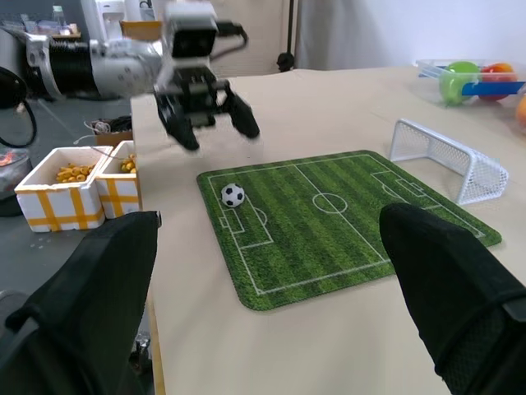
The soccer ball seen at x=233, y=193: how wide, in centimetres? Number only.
2.1
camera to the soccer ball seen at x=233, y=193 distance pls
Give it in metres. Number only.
0.311
